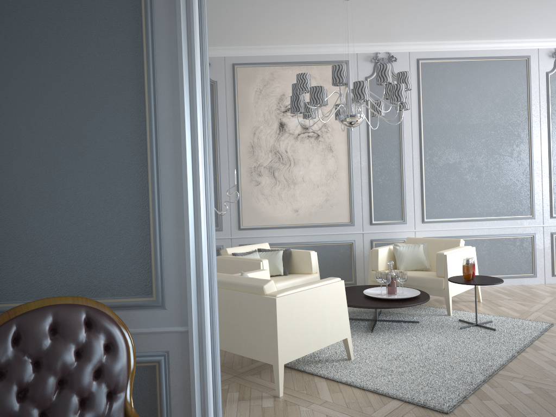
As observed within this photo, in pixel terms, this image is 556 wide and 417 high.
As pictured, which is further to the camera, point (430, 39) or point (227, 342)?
point (430, 39)

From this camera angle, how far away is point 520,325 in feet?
12.6

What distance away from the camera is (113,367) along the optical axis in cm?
151

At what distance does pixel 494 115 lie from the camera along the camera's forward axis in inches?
213

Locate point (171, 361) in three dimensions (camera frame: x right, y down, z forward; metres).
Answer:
(-0.37, 0.57, 1.69)

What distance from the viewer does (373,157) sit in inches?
212

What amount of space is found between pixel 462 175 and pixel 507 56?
1.42 metres

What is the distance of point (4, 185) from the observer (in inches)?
65.5

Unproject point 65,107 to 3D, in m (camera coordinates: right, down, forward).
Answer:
(-0.74, -0.32, 1.67)

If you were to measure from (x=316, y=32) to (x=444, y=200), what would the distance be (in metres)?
2.31

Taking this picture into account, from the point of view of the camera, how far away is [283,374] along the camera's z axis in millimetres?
2698

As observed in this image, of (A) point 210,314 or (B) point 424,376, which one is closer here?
(A) point 210,314

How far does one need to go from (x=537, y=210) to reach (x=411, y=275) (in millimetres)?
2049

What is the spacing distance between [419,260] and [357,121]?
1.67 metres

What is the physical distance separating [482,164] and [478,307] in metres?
1.73

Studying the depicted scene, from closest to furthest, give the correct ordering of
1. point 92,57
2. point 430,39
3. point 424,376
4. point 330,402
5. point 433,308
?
1. point 92,57
2. point 330,402
3. point 424,376
4. point 433,308
5. point 430,39

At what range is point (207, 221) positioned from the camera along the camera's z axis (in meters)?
1.77

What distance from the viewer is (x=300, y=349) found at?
2.82 meters

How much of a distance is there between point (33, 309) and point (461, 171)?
4899 millimetres

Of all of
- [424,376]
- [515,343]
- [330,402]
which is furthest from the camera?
[515,343]

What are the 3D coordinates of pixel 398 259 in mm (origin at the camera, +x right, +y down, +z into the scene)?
(1197, 586, 4770)

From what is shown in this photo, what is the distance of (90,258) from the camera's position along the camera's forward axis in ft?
5.50

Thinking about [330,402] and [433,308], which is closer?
[330,402]
